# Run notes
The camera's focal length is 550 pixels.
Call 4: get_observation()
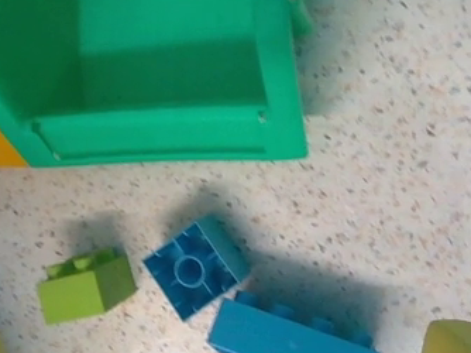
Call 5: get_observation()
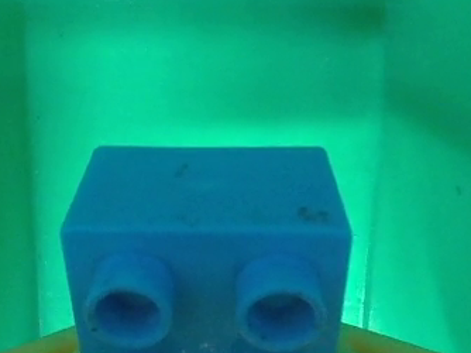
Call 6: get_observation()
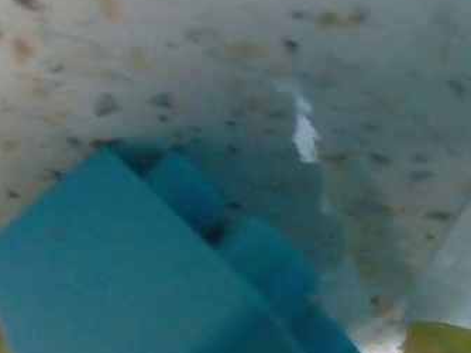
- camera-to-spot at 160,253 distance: 2.0 inches.
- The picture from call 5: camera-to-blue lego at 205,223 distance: 2.4 inches.
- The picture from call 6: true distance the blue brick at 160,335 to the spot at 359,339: 2.5 inches.
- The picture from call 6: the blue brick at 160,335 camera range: 1.8 inches.
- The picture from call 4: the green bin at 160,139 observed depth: 8.3 inches.
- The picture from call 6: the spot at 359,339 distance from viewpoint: 4.0 inches.
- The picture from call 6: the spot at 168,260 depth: 1.9 inches.
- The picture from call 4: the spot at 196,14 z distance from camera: 9.5 inches.
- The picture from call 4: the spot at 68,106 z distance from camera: 9.7 inches.
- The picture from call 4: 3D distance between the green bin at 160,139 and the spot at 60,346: 5.4 inches.
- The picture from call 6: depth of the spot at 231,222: 2.4 inches.
